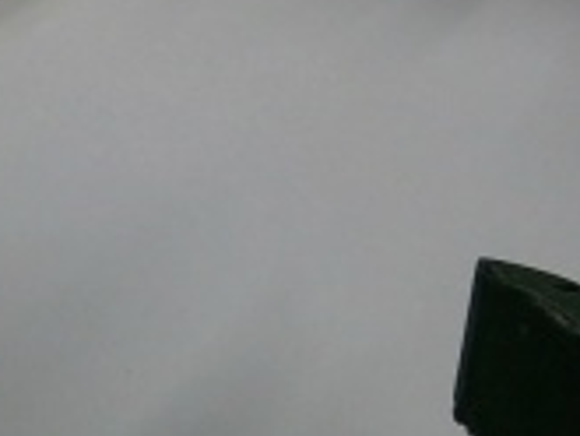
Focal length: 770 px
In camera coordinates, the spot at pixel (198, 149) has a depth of 0.247 metres.
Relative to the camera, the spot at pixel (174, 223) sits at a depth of 0.226 metres.
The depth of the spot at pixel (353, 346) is 0.216 metres.
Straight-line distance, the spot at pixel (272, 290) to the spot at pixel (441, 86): 0.116 metres.
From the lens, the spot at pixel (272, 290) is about 0.220 metres away.
